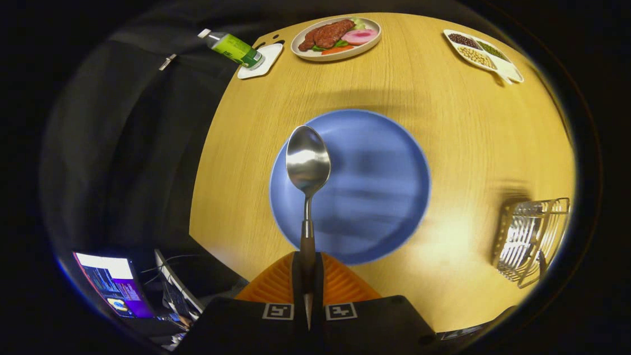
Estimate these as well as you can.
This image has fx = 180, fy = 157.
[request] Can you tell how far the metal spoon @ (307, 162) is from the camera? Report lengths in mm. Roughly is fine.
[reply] 161
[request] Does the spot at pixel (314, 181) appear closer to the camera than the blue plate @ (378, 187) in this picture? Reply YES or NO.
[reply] YES
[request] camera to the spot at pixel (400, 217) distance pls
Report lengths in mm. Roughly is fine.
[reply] 192
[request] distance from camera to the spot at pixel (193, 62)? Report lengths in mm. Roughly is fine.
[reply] 512
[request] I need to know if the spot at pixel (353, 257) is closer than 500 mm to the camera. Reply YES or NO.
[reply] YES
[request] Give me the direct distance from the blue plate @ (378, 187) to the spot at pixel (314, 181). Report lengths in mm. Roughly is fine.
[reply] 95
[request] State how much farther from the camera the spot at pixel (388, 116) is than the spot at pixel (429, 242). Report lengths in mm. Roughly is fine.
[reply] 51
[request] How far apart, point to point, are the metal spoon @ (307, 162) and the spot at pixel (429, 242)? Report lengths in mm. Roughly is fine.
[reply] 177
